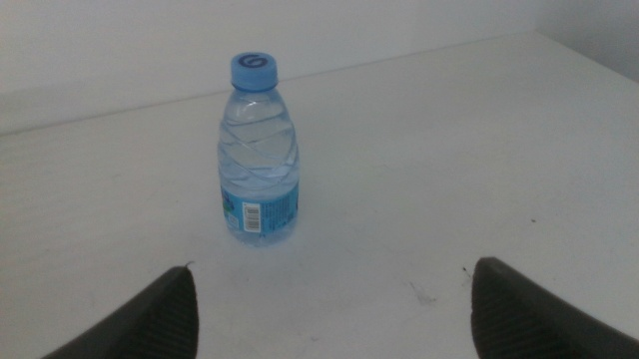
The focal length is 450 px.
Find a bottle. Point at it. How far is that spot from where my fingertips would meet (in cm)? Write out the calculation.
Where the fingertips would meet: at (334, 297), depth ~ 11.9 cm
Bottle: at (258, 159), depth ~ 33.5 cm
Forward = object depth - fingertip depth = 33.5 - 11.9 = 21.6 cm
Right of the fingertips ~ -5.0 cm
Down from the fingertips ~ -4.7 cm
Straight-line distance = sqrt(forward**2 + right**2 + down**2) = sqrt(21.6**2 + (-5.0)**2 + (-4.7)**2) = 22.7 cm
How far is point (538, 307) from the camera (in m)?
0.089
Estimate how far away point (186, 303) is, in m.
0.110
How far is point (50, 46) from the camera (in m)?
0.469
